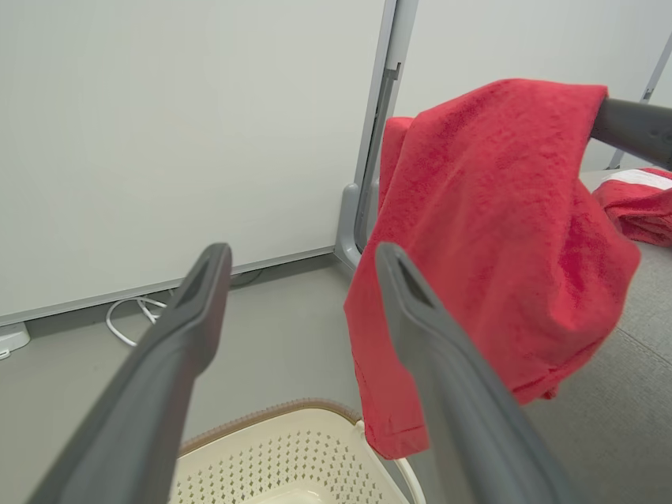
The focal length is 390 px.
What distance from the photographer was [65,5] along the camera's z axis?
0.453 meters

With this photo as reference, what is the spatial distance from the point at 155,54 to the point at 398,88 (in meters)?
0.479

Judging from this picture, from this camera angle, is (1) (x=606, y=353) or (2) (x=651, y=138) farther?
(1) (x=606, y=353)

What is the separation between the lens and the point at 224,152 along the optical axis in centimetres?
67.3

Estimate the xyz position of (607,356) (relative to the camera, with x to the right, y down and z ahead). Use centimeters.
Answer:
(26.6, 10.2, 39.1)

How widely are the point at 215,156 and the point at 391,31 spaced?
0.415m

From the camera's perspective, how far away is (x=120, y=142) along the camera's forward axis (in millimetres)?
575

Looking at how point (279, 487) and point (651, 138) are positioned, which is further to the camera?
point (279, 487)

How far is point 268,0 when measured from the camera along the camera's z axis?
1.896 ft

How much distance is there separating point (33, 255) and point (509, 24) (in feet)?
3.427

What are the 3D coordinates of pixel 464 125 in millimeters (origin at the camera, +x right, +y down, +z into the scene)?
(70, -68, 208)

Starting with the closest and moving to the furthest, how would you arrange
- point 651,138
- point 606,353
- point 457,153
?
point 651,138 < point 457,153 < point 606,353

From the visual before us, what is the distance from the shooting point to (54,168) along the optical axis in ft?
1.790

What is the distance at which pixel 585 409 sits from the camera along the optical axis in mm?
405

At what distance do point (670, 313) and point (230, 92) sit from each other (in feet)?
2.120

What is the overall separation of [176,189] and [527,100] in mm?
608

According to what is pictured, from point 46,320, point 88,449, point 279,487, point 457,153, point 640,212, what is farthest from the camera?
point 46,320

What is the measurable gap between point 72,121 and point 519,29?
36.49 inches

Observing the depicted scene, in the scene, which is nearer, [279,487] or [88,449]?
[88,449]

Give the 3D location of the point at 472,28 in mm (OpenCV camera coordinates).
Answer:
(292, -476, 801)

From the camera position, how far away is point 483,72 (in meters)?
0.881

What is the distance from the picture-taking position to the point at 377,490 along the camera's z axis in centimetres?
45.0

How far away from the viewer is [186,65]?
1.859ft
